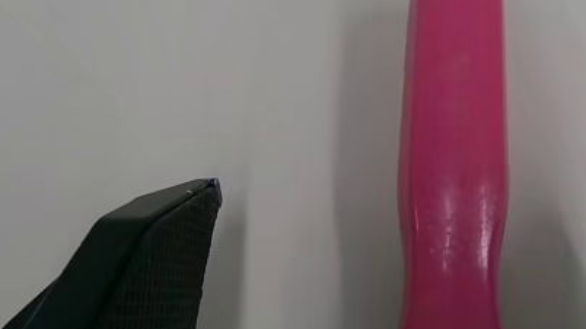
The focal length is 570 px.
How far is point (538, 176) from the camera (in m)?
0.112
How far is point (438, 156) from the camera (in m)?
0.098
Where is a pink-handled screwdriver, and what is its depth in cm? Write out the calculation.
Position in the image: (454, 169)
Opposite edges: (399, 220), (504, 221)
Apparent span = sqrt((504 - 399)^2 + (221 - 220)^2) = 105 px
Actual span: about 1.8 cm
Depth = focal length * actual span / apparent span = 570 * 1.8 / 105 = 9.8 cm
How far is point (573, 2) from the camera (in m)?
0.133
